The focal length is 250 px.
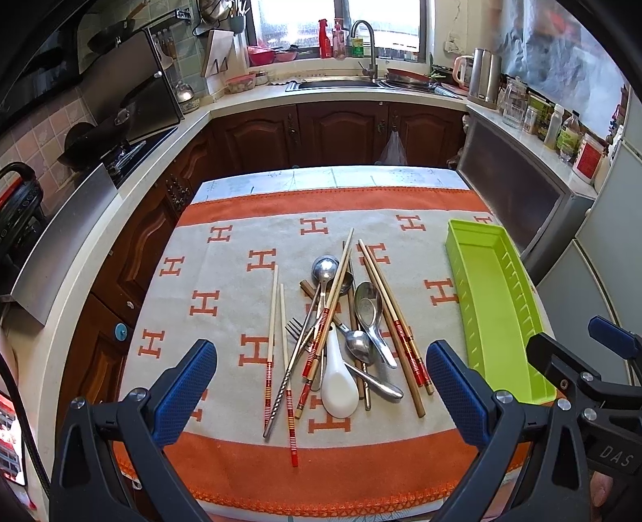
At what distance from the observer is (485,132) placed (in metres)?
0.723

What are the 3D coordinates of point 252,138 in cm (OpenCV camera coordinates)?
(-28.2, -51.3, 92.6)

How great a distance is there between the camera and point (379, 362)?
0.269 metres

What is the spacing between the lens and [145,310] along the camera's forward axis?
33.0cm

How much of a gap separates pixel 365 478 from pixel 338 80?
1451 millimetres

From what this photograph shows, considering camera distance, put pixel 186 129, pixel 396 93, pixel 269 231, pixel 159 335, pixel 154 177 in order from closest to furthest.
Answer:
pixel 159 335 < pixel 269 231 < pixel 154 177 < pixel 186 129 < pixel 396 93

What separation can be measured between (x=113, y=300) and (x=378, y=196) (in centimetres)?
59.4

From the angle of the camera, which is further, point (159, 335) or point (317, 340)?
point (159, 335)

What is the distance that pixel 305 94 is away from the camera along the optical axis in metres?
0.796

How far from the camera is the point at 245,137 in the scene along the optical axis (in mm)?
917

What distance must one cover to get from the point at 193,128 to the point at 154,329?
70.0 cm

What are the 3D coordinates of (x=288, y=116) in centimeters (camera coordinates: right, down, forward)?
(-12.8, -57.4, 86.5)

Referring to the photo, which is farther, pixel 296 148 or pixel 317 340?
pixel 296 148

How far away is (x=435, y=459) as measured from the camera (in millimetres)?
185

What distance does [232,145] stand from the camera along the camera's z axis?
0.938 m

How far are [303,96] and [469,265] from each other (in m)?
0.834

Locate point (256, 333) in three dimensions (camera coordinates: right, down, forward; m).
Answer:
(-0.084, 0.092, 0.304)

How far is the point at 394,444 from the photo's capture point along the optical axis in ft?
0.672

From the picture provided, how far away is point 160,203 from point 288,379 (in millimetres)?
592

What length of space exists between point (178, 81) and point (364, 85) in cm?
84.8

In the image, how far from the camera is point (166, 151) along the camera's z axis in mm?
550

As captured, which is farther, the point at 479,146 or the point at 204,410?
the point at 479,146

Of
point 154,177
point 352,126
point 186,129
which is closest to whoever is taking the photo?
point 154,177
